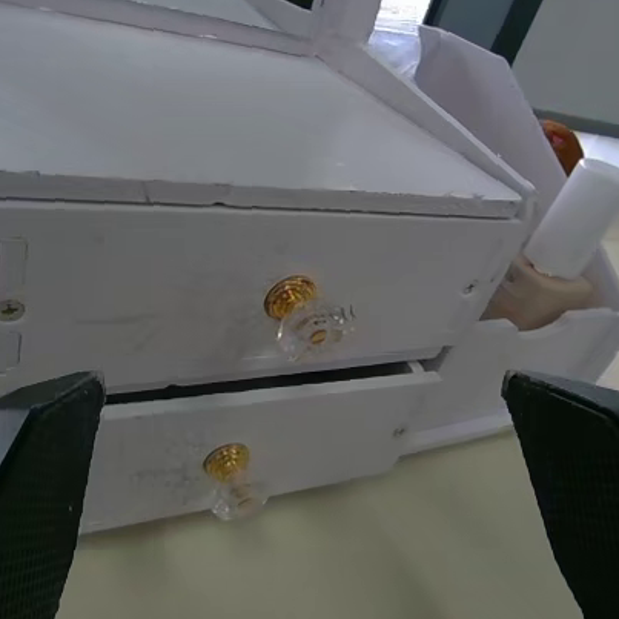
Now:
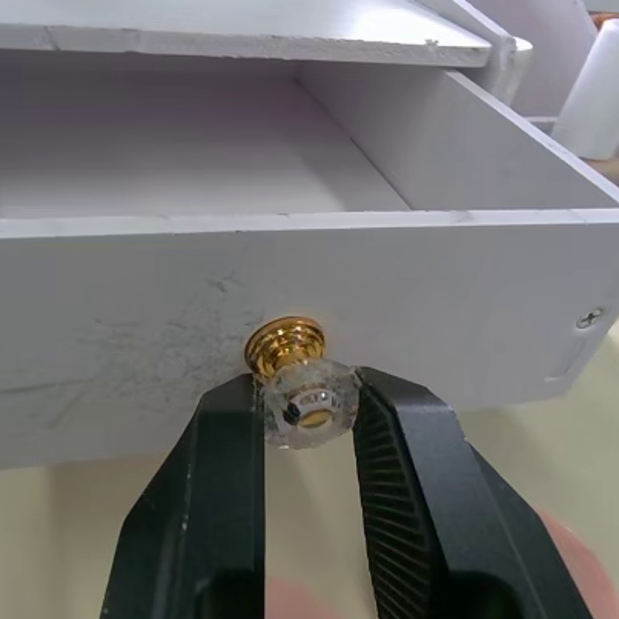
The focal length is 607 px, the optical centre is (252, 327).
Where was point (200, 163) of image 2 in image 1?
hidden
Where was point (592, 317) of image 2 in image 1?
moved
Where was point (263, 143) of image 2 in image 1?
hidden
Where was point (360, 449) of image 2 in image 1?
on the gripper
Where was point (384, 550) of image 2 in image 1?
on the gripper
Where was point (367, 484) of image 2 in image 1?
on the gripper
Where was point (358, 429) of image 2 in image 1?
on the gripper
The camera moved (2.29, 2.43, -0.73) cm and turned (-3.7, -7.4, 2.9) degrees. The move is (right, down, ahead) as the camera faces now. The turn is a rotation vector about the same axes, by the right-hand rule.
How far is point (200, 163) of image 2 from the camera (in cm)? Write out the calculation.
Match in image 1: hidden, so can't triangulate
Depth by eye ≈ 18.0 cm
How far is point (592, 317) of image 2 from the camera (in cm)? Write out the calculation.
Match in image 1: it moved, so can't triangulate
Depth by eye ≈ 11.9 cm
